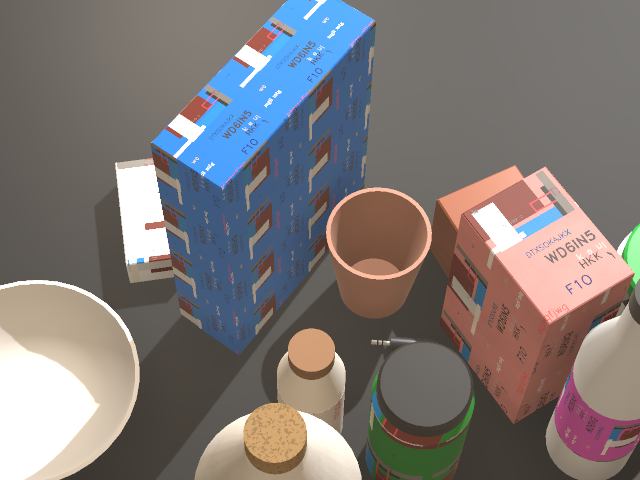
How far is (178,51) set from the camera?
3.744 feet

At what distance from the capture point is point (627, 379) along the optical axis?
0.83m

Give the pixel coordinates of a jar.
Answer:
(419, 413)

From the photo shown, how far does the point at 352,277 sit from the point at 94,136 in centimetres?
27.1

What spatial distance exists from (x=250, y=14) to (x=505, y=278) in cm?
40.5

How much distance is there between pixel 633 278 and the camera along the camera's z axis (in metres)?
0.89

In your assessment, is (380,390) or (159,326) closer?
(380,390)

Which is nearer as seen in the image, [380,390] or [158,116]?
[380,390]

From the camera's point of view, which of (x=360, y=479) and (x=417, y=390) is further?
(x=417, y=390)

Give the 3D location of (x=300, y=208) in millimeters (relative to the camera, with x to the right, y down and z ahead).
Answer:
(-13, -22, 941)

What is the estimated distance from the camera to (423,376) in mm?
859

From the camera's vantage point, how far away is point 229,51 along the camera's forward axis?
44.94 inches

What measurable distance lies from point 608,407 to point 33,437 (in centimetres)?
40.0

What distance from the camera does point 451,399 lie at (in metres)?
0.85

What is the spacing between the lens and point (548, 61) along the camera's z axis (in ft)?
3.74

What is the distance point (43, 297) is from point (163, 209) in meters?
0.16

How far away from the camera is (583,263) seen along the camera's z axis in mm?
860

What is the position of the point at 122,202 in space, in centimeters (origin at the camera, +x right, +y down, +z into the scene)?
(-14.8, -2.8, 103.5)
